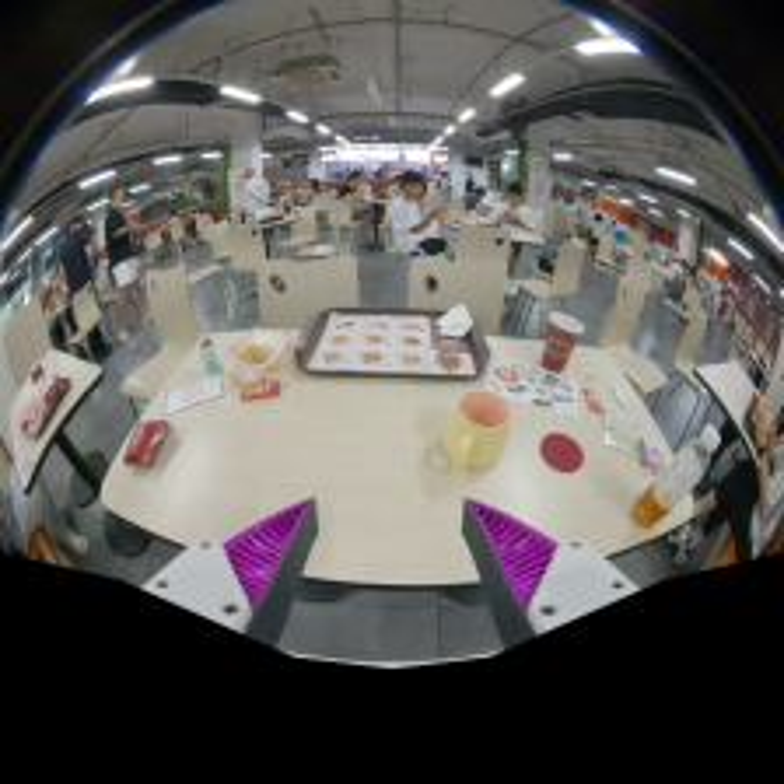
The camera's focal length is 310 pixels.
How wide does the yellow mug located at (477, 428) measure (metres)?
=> 0.095 m
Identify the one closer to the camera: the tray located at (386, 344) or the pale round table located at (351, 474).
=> The pale round table
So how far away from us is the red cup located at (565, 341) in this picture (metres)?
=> 0.612 m
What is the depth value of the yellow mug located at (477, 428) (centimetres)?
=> 41.6 cm
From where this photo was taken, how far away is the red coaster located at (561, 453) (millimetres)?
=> 488 mm
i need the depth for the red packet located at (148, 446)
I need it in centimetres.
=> 43.0 cm
